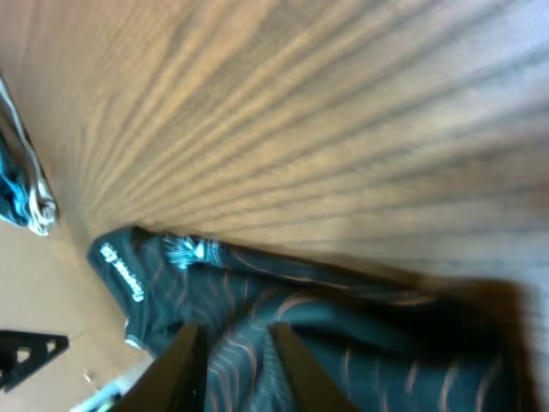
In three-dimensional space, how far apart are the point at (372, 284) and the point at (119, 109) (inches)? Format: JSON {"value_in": 6.9}
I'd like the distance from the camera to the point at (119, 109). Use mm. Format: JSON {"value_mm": 216}
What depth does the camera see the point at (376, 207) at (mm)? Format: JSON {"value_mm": 116}
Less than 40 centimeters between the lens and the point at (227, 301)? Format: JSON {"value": true}
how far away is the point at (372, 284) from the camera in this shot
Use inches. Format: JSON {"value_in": 5.1}
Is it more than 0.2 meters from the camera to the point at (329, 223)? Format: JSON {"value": false}
